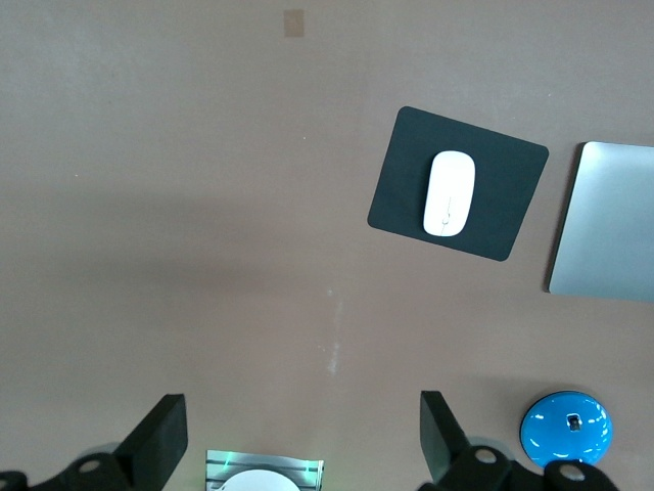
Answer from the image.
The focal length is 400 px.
Q: i need the depth for the mouse located at <450, 193>
Give it in centimeters.
A: 51.2 centimeters
Q: Guess how far the point at <187, 367> is from the lens. Give it in centimeters.
A: 60.8 centimeters
Q: How far away does the point at <403, 35> sit from the point where this was shot? Give it in centimeters.
A: 48.2 centimeters
Q: Am I right that the point at <253, 458> is closer to the camera than the point at <119, 130>, or not?
A: No
Q: Where along the depth axis is the point at <27, 338>, counting from the camera? Give it in centimeters.
A: 59.5 centimeters
Q: Give an estimate of the distance between the point at <253, 458> and the mouse located at <450, 193>. Give it in centimeters.
A: 52.6 centimeters
